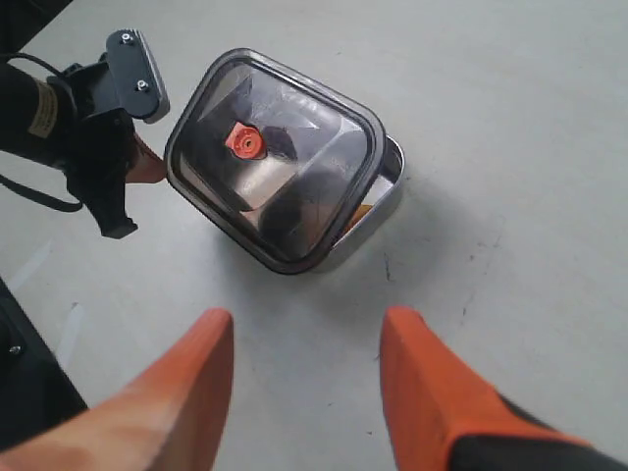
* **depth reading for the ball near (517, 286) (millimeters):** No ball in view.
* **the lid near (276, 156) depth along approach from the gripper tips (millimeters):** 354
